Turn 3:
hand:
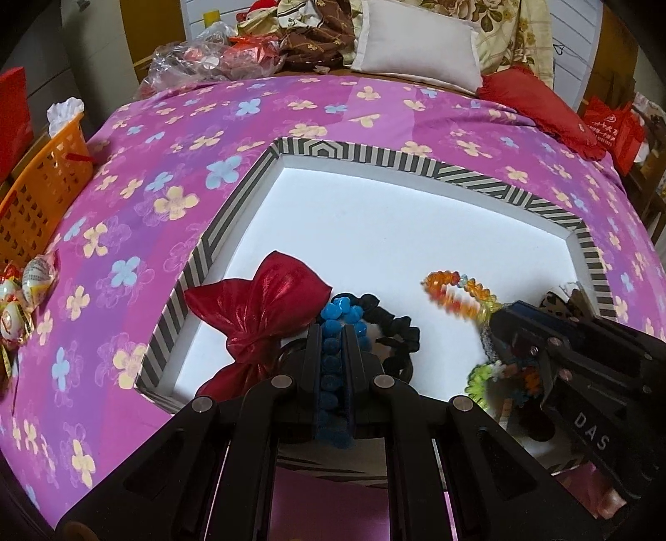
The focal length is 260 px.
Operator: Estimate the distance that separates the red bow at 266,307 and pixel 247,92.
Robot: 18.3 in
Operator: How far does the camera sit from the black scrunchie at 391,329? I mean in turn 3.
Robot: 5.4 in
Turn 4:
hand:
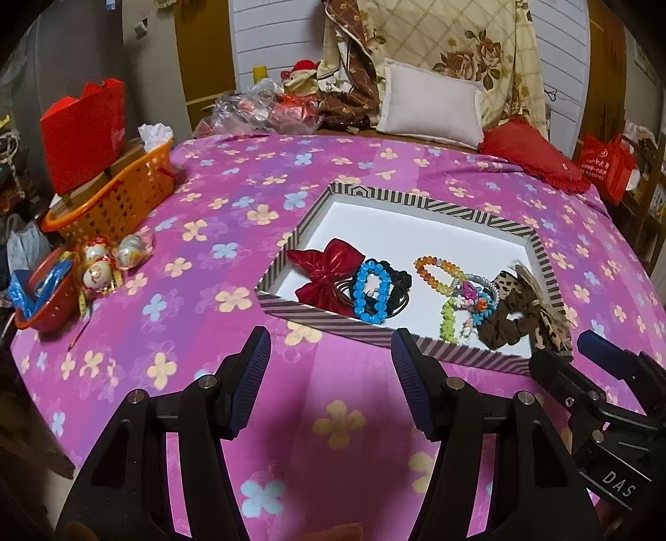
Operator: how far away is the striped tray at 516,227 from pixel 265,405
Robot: 15.5 in
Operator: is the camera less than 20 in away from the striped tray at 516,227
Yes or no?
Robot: yes
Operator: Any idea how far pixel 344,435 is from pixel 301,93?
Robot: 42.1 in
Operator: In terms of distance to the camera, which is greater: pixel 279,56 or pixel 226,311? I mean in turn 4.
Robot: pixel 279,56
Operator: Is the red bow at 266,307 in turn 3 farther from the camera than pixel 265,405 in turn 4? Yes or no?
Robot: no
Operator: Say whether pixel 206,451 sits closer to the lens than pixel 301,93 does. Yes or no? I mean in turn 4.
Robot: yes
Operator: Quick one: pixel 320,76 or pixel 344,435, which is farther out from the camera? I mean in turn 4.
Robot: pixel 320,76
